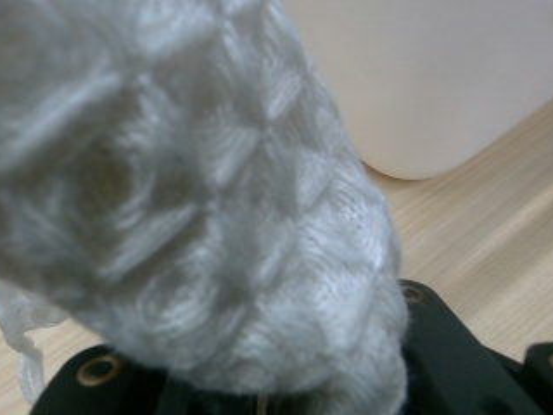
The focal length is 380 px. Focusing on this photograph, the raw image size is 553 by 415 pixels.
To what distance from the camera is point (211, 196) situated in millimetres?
55

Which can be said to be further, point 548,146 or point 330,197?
point 548,146

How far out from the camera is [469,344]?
6.8 cm

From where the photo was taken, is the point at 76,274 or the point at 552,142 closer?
the point at 76,274

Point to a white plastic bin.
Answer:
(432,78)

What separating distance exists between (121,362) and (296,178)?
0.04 meters

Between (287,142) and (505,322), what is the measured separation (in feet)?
0.47

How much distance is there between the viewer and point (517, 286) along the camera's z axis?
16.4 centimetres

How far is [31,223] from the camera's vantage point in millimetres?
48

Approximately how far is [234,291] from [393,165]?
0.15 m

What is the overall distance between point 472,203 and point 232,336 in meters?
0.17

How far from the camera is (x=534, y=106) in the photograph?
204 mm

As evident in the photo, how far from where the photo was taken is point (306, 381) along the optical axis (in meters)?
0.06

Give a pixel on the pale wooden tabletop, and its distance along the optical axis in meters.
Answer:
[521,251], 0.171 meters

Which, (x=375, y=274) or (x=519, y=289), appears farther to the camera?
(x=519, y=289)

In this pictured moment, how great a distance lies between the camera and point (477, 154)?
0.20 meters

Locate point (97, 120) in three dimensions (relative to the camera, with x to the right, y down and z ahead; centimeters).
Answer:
(-2.3, -1.1, 4.8)

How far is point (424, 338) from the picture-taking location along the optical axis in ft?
0.22

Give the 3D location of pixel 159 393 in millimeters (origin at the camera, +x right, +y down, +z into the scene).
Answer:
(-20, 31, 62)
